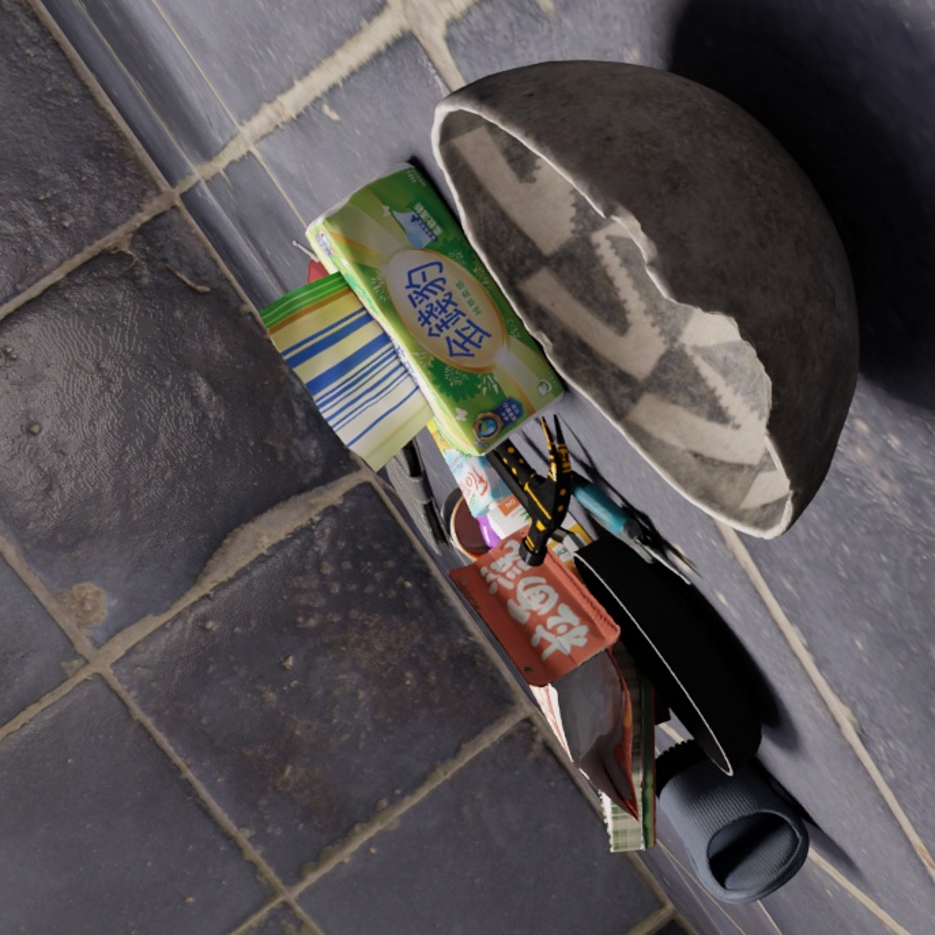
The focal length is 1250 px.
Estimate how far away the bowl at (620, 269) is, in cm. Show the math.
Edges: (478, 79), (792, 526)
Real span across the line of sight ≈ 18.2 cm
Apparent span = √((792 − 478)² + (526 − 79)²) = 546 px
Distance from the camera = focal length × real span ÷ apparent span = 1250 × 18.2 ÷ 546 = 41.7 cm
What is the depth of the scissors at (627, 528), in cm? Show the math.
Edges: (573, 483), (695, 578)
Real span across the line of sight ≈ 11.3 cm
Apparent span = √((695 − 573)² + (578 − 483)²) = 155 px
Distance from the camera = focal length × real span ÷ apparent span = 1250 × 11.3 ÷ 155 = 91.1 cm
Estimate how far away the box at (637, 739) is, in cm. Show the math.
Edges: (620, 646), (619, 853)
Real span across the line of sight ≈ 19.0 cm
Apparent span = √((620 − 619)² + (853 − 646)²) = 207 px
Distance from the camera = focal length × real span ÷ apparent span = 1250 × 19.0 ÷ 207 = 114.7 cm
